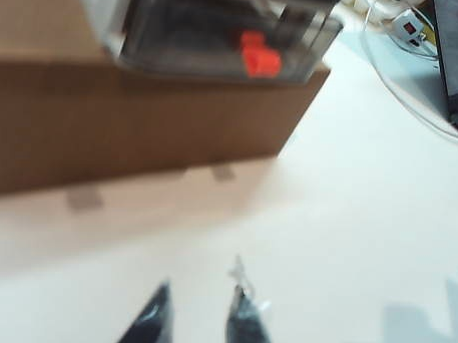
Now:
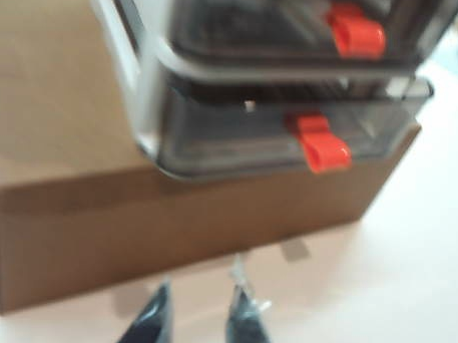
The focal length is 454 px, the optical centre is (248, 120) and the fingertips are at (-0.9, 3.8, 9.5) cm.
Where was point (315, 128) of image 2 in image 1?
[254, 41]
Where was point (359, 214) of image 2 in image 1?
[277, 149]
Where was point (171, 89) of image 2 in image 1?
out of view
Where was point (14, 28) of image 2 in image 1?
out of view
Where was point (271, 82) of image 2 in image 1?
out of view
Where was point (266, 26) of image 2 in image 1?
out of view
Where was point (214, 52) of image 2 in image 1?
out of view
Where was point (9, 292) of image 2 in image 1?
out of view
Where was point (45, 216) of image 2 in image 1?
[21, 95]
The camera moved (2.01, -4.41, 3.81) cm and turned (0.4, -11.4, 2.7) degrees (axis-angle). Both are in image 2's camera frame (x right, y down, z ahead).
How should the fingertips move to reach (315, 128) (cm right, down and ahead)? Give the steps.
In image 1: (254, 41)
Lens distortion: small
With the camera's turn undone = (254, 41) rotated by (-0.4, 11.4, -2.7) degrees = (342, 40)
Shift in y = 40 - 128 = -88 px
Pixels from centre = 40 - 120 = -80 px
Depth = (focal length · move down - pixels from centre · move ahead) / shift = (454 · (-4.41) - (-80) · 3.81) / (-88) = (-2002.14 - (-304.8)) / (-88) = -1697.34 / (-88) = 19.3 cm
Right of the camera = (x - centre x) · depth / focal length = (315 - 248) · 19.3 / 454 = 2.8 cm
Down from the camera = (y - centre y) · depth / focal length = (128 - 120) · 19.3 / 454 = 0.3 cm
Offset = (right, down, depth) - fingertips = (2.8, 0.3, 19.3) - (-0.9, 3.8, 9.5) = (3.7, -3.5, 9.8) cm
If I closed now, would that point be between the fingertips? no
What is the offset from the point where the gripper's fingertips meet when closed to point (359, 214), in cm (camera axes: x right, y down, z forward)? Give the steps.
In image 1: (277, 149)
Lens distortion: small
With the camera's turn undone = (277, 149) rotated by (-0.4, 11.4, -2.7) degrees = (372, 150)
Shift in y = 150 - 214 = -64 px
Pixels from centre = 150 - 120 = 30 px
Depth = (focal length · move down - pixels from centre · move ahead) / shift = (454 · (-4.41) - 30 · 3.81) / (-64) = (-2002.14 - 114.3) / (-64) = -2116.44 / (-64) = 33.1 cm
Right of the camera = (x - centre x) · depth / focal length = (359 - 248) · 33.1 / 454 = 8.1 cm
Down from the camera = (y - centre y) · depth / focal length = (214 - 120) · 33.1 / 454 = 6.9 cm
Offset = (right, down, depth) - fingertips = (8.1, 6.9, 33.1) - (-0.9, 3.8, 9.5) = (9.0, 3.1, 23.6) cm
If I closed now, would that point be between the fingertips? no
